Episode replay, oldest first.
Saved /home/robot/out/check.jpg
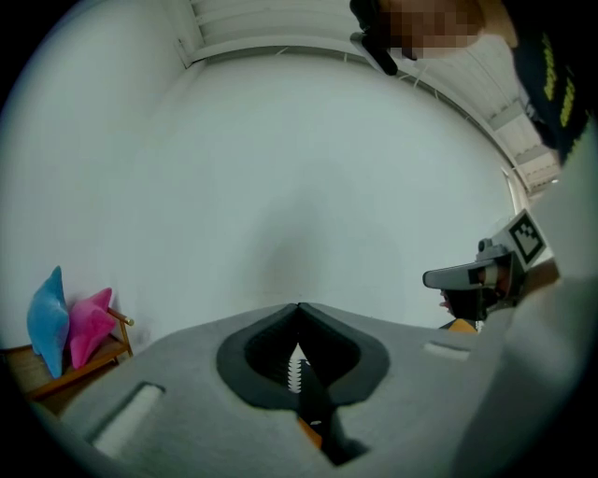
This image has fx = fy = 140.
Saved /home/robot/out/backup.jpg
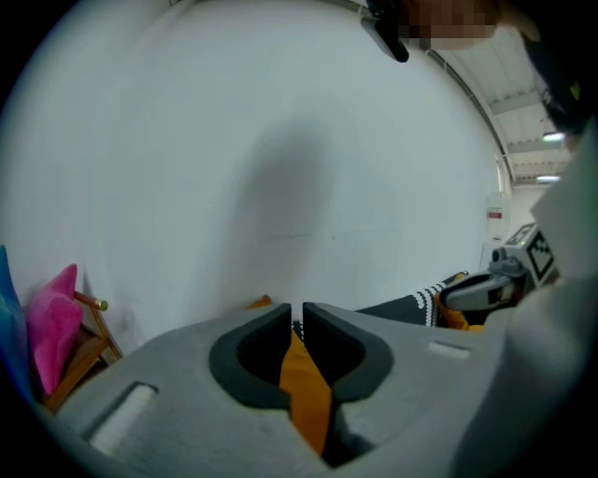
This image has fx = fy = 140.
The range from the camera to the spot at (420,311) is 18.3 inches.
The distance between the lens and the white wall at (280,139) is 13.4 inches.
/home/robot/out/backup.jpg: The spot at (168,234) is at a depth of 12.1 inches.
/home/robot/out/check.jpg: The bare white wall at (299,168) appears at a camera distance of 21.1 inches.
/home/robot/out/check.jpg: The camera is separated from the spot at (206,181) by 19.8 inches.
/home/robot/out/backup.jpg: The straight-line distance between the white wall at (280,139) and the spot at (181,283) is 19.8 inches.
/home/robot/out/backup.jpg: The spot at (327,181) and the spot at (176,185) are 16.7 inches apart.
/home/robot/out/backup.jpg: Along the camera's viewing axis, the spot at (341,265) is 17.0 inches out.
